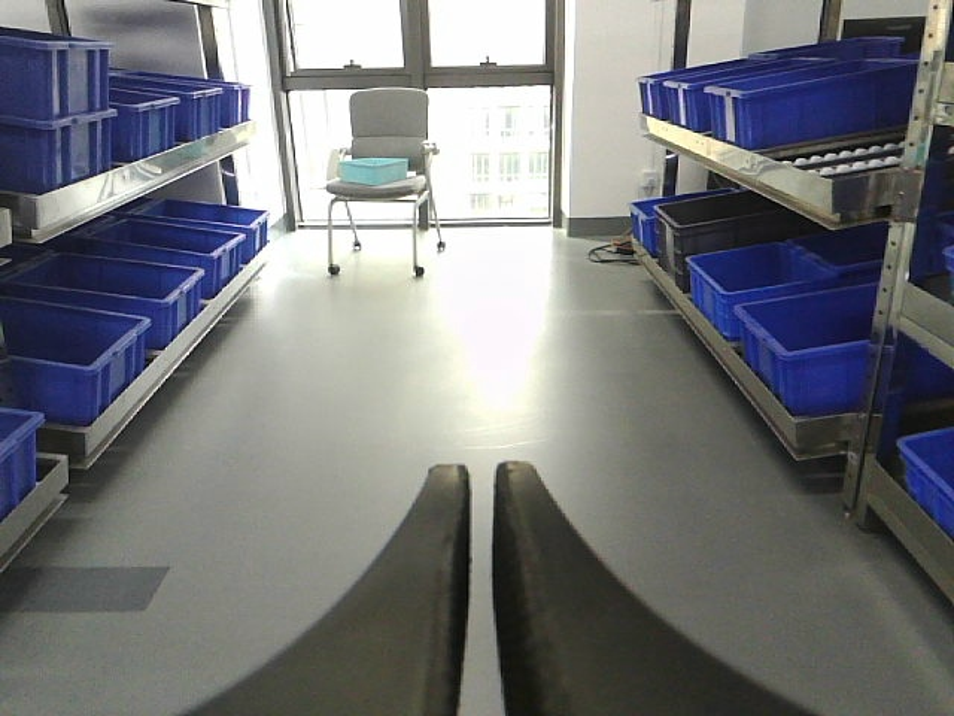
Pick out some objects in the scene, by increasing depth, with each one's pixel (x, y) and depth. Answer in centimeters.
- blue plastic crate: [927, 457], 141.7 cm
- blue plastic crate: [43, 76], 150.5 cm
- blue plastic crate: [36, 157], 155.6 cm
- blue plastic crate: [811, 349], 166.8 cm
- blue plastic crate: [771, 109], 189.7 cm
- blue plastic crate: [67, 363], 201.2 cm
- blue plastic crate: [145, 123], 207.8 cm
- blue plastic crate: [169, 296], 218.8 cm
- blue plastic crate: [720, 282], 246.6 cm
- black plastic crate: [746, 218], 248.7 cm
- blue plastic crate: [198, 108], 253.3 cm
- blue plastic crate: [216, 252], 262.8 cm
- blue plastic crate: [871, 46], 276.0 cm
- blue plastic crate: [236, 96], 300.3 cm
- blue plastic crate: [643, 215], 311.9 cm
- blue plastic crate: [252, 223], 320.8 cm
- teal box: [359, 170], 367.8 cm
- gray office chair: [385, 121], 399.1 cm

